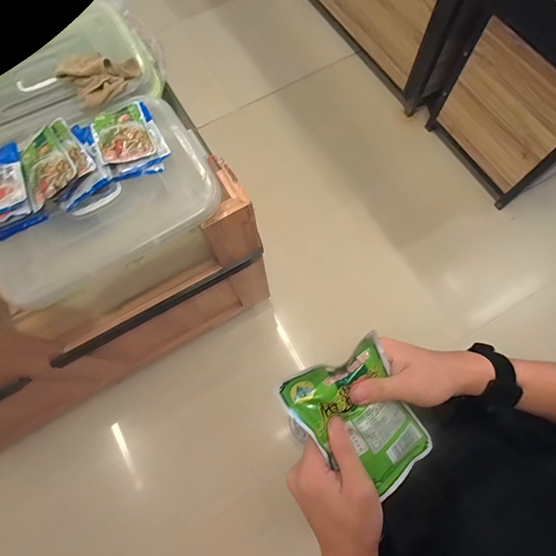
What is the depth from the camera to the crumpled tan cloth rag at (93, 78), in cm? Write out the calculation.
Edge pixels: (56, 73), (141, 73)
True span across the line of sight ≈ 18.9 cm
Span in the image = 141 - 56 = 85 px
Focal length ≈ 340 px
Depth = focal length × true span / span in the image = 340 × 18.9 / 85 = 75.6 cm
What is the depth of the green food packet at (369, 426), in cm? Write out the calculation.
Edge pixels: (308, 367), (384, 500)
True span across the line of sight ≈ 14.2 cm
Span in the image = √((384 - 308)² + (500 - 367)²) = 153 px
Depth = focal length × true span / span in the image = 340 × 14.2 / 153 = 31.6 cm
